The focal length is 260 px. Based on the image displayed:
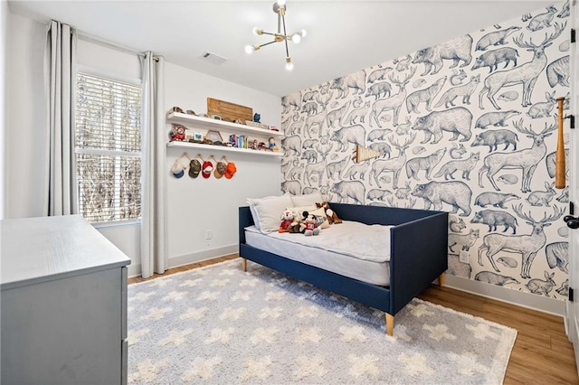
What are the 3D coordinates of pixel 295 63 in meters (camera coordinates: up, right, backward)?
(1.49, 0.07, -3.03)

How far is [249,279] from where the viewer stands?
107 inches

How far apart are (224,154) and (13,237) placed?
8.71 ft

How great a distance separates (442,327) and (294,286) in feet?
4.11

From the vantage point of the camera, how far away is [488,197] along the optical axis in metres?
2.36

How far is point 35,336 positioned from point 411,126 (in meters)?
3.08

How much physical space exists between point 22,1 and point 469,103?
3.80 metres

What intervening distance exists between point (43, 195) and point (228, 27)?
215 centimetres

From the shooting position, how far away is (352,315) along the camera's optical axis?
2023 millimetres

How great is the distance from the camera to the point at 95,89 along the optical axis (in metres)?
2.65

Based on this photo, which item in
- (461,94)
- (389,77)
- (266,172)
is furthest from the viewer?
(266,172)

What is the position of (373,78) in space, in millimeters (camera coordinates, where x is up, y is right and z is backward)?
(1360, 994, -3121)

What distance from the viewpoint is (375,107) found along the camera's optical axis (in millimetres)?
3105

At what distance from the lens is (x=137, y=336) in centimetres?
172

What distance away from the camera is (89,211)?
8.64 feet

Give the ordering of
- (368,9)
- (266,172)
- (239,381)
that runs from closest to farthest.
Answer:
(239,381)
(368,9)
(266,172)

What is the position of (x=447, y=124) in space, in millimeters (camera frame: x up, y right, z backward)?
(666, 1540, -2562)

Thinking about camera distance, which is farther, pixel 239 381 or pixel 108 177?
pixel 108 177

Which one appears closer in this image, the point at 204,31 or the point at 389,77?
the point at 204,31

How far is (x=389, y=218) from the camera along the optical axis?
2.96 meters

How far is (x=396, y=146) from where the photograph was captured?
9.58 feet

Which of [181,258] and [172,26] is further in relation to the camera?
[181,258]

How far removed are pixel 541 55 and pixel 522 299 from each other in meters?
2.00
